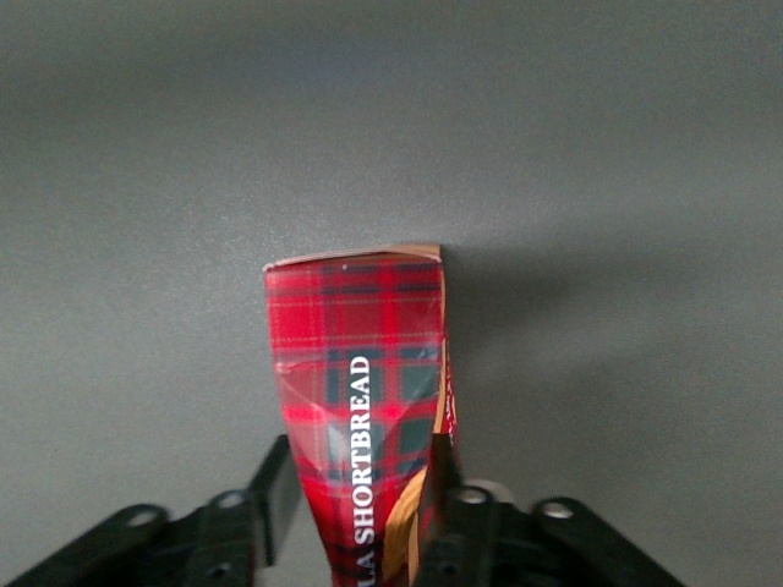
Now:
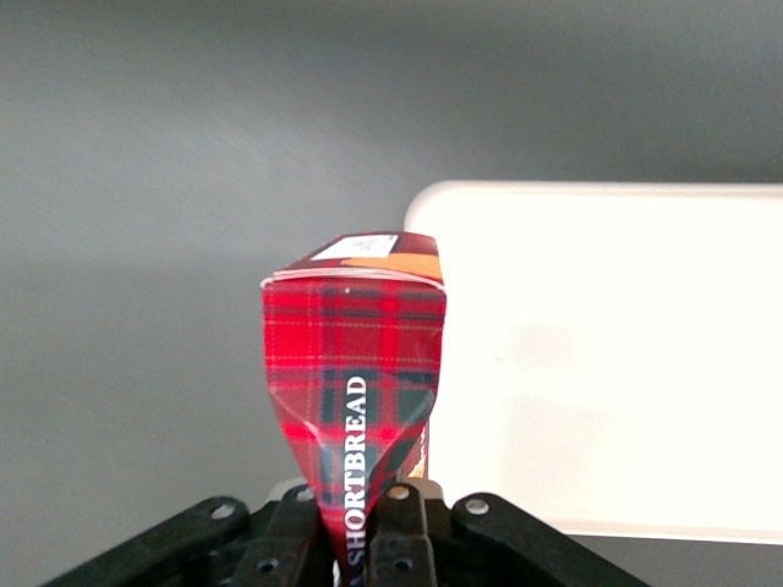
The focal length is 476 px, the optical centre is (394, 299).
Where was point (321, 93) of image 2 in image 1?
[638, 78]
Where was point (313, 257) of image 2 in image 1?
moved
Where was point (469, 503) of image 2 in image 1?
on the gripper
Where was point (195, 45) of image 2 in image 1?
[395, 82]
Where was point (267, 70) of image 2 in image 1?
[531, 75]
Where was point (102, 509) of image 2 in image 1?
out of view
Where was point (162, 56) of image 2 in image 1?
[344, 121]
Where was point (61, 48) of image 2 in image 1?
[178, 172]
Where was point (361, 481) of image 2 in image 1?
moved
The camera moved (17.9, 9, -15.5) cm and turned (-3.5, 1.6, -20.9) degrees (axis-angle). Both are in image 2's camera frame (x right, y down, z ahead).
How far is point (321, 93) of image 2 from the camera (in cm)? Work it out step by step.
Same point in image 1: (638, 78)
Lens distortion: small
With the camera's turn undone = (638, 78) rotated by (3.5, -1.6, 20.9) degrees = (695, 148)
Parallax in x = 695 - 321 = 374 px
Pixels from centre = 695 - 394 = 301 px
Depth = (focal length * move right - pixels from centre * move ahead) / parallax = (476 * 17.9 - 301 * (-15.5)) / 374 = (8520.4 - (-4665.5)) / 374 = 13185.9 / 374 = 35.3 cm
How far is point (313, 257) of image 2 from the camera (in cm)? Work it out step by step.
Same point in image 1: it moved, so can't triangulate
Depth ~ 11.6 cm
